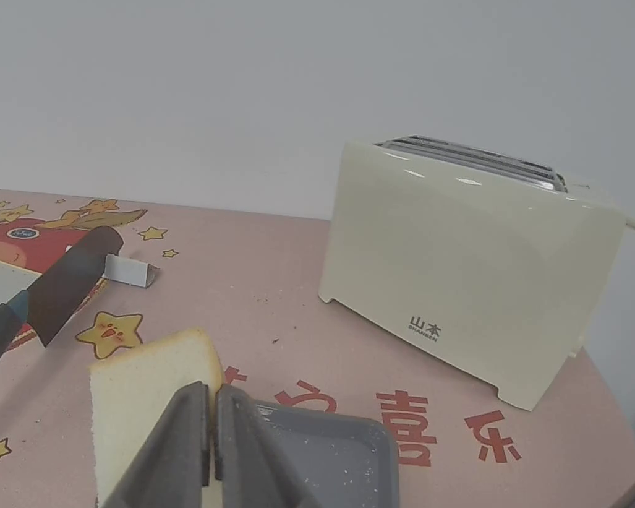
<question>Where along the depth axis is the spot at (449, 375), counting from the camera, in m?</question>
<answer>The depth is 0.248 meters.</answer>
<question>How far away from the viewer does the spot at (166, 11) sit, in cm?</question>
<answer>Looks like 34.7 centimeters.</answer>
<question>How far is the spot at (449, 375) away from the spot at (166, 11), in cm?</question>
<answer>Just about 53.7 centimeters.</answer>
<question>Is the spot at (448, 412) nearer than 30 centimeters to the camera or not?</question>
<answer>Yep</answer>
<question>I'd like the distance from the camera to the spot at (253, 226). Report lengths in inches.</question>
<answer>The depth is 17.7 inches.</answer>
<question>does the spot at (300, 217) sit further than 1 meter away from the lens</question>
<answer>Nope</answer>
